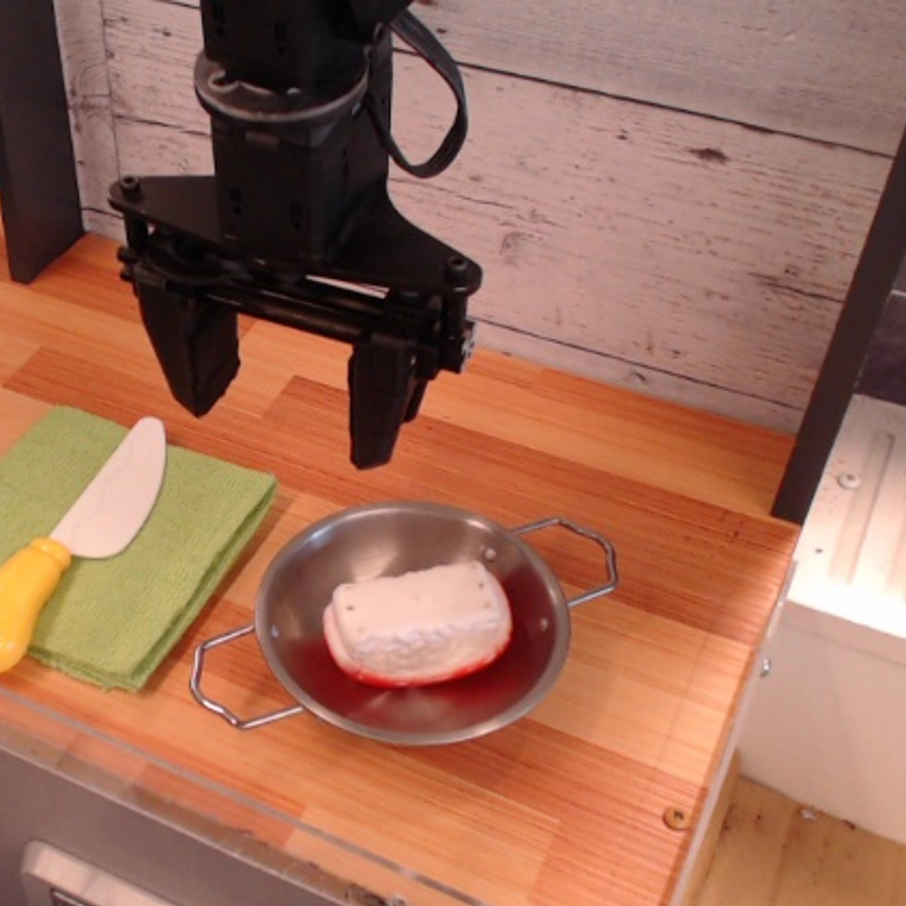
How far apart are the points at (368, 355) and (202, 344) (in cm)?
6.0
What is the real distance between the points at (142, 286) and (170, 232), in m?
0.017
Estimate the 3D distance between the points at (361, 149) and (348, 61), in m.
0.030
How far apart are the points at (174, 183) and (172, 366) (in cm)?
5.1
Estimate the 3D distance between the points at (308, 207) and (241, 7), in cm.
4.9
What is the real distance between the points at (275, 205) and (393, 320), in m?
0.042
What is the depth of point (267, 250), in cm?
32.5
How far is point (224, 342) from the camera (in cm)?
38.3
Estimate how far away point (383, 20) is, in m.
0.286
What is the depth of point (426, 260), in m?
0.322
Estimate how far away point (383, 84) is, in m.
0.323
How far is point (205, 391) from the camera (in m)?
0.381
